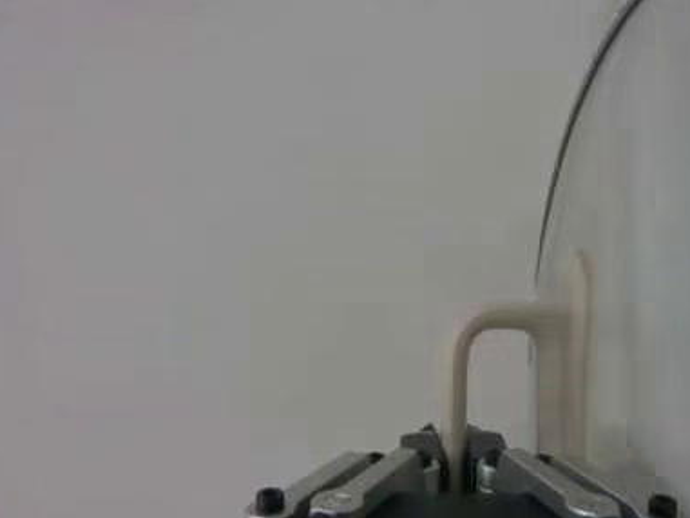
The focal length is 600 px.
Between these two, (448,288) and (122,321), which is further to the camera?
(122,321)

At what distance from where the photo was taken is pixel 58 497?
626 mm

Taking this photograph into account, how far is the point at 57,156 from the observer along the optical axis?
57.6 centimetres

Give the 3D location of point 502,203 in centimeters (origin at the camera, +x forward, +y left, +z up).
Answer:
(52.9, -14.3, 5.0)

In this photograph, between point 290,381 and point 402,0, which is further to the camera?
point 290,381

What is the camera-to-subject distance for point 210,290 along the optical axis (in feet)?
1.89

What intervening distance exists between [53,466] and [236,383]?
0.21 metres

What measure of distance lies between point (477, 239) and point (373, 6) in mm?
220

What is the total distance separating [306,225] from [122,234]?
171 mm

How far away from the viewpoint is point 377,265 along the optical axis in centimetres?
55.3

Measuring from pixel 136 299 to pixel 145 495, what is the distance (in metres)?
0.20

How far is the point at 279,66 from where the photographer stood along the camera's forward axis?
0.54 metres

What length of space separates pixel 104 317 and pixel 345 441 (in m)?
0.26

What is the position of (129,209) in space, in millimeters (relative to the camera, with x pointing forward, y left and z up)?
(576, 193, 44)

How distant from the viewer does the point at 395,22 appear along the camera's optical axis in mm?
521

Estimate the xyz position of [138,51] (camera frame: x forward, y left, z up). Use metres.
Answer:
(0.554, 0.176, 0.179)

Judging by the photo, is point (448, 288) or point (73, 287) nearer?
point (448, 288)

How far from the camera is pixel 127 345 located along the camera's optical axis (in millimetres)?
595

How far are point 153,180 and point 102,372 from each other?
192 millimetres

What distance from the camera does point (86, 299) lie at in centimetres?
59.4

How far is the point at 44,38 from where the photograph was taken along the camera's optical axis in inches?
22.09
